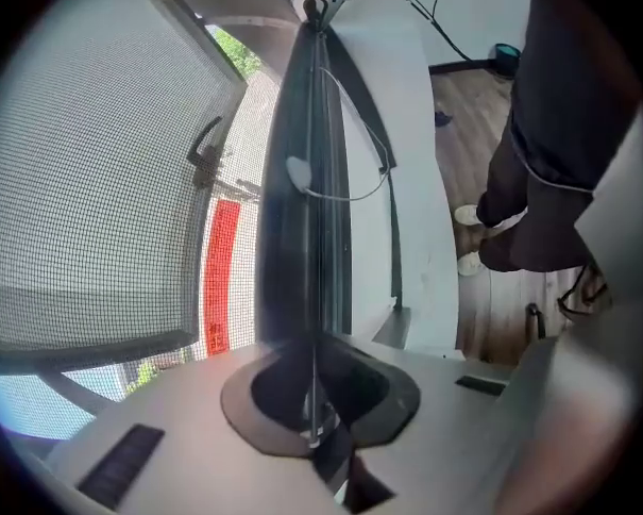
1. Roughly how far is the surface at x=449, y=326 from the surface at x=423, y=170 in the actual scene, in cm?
90.1
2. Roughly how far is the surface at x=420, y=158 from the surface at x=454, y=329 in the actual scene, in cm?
100.8
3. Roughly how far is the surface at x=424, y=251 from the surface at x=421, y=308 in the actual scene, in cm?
30.6
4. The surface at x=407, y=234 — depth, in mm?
848
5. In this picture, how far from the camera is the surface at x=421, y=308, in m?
0.772
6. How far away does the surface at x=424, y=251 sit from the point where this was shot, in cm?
79.6
